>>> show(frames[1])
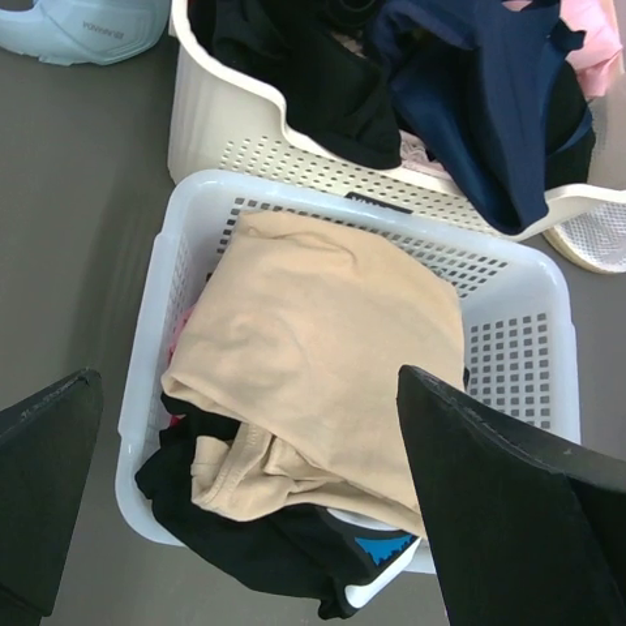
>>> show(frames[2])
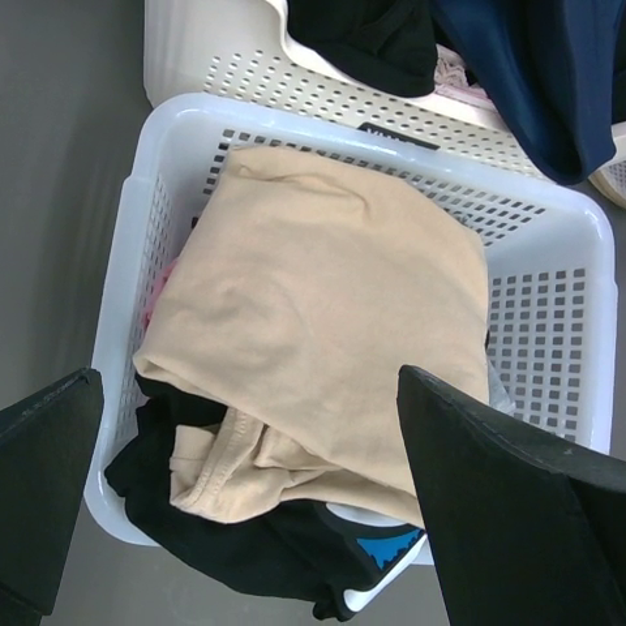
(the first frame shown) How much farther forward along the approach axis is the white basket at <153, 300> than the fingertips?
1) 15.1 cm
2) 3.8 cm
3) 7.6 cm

1

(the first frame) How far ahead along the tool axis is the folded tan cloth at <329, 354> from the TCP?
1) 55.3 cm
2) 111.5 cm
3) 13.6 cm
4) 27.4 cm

3

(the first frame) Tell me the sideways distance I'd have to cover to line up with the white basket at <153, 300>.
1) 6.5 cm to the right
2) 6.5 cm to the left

2

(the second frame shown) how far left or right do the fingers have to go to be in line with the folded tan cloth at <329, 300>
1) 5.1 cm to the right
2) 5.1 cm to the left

1

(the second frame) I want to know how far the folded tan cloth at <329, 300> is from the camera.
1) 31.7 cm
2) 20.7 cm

1

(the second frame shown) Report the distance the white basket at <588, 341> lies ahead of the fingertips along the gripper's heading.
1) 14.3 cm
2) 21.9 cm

1

